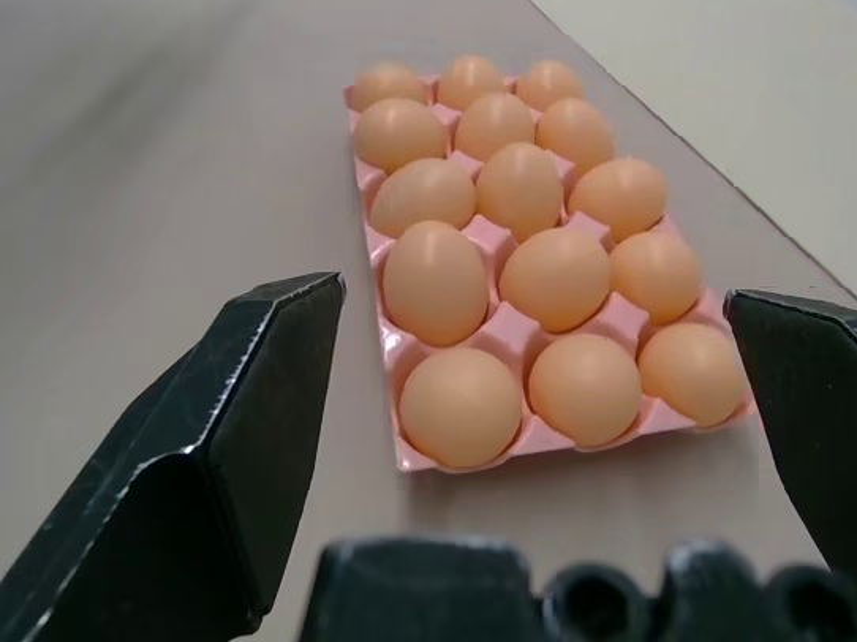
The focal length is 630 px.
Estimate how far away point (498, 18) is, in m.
0.49
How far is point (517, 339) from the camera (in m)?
0.22
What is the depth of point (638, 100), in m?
0.43
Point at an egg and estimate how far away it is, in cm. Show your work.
Location: (434, 269)
Edge pixels: (387, 254), (485, 312)
Apparent size = sqrt((485 - 387)^2 + (312 - 254)^2) = 114 px
Physical size ≈ 4.3 cm
Depth = focal length * physical size / apparent size = 630 * 4.3 / 114 = 23.8 cm
